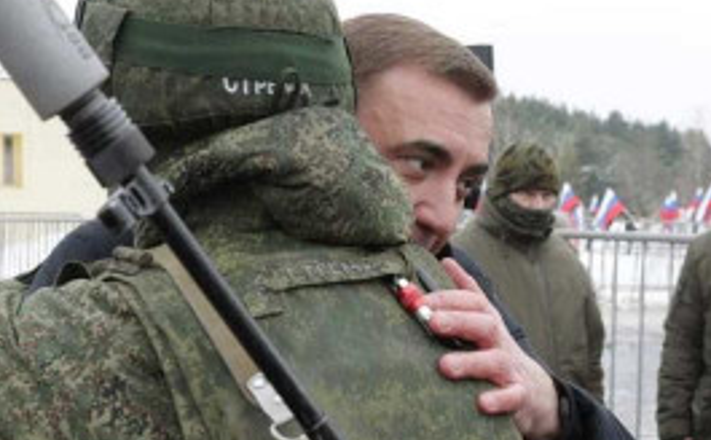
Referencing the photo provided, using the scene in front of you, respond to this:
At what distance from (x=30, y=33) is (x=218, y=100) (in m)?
0.36

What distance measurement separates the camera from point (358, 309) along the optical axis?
1433 mm

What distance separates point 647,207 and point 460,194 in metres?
62.6

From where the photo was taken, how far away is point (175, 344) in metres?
1.34

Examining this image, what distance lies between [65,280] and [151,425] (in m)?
0.29

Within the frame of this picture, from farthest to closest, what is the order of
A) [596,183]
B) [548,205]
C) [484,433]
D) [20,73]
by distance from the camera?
[596,183] > [548,205] > [484,433] > [20,73]

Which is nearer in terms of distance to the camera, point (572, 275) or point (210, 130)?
point (210, 130)

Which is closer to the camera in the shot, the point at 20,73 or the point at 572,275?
the point at 20,73

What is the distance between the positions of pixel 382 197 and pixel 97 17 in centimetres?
41

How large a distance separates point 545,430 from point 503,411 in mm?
216

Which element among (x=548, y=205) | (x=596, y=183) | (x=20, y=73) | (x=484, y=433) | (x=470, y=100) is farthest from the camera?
(x=596, y=183)

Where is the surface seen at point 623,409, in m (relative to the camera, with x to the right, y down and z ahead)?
(2.32, 1.64, 10.84)

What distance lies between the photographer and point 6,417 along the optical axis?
132 centimetres

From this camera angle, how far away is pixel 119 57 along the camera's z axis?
4.96ft

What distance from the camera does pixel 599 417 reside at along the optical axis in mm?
1796

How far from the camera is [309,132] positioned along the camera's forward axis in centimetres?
147

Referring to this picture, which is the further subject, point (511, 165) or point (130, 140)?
point (511, 165)

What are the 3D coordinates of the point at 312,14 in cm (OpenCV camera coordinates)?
(-5, -25, 154)

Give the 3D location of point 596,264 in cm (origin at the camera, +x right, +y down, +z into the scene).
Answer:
(160, 30, 836)

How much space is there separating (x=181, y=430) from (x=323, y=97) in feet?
1.49

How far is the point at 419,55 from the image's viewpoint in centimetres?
218

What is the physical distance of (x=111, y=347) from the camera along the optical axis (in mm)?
1360

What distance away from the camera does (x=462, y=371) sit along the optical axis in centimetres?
144
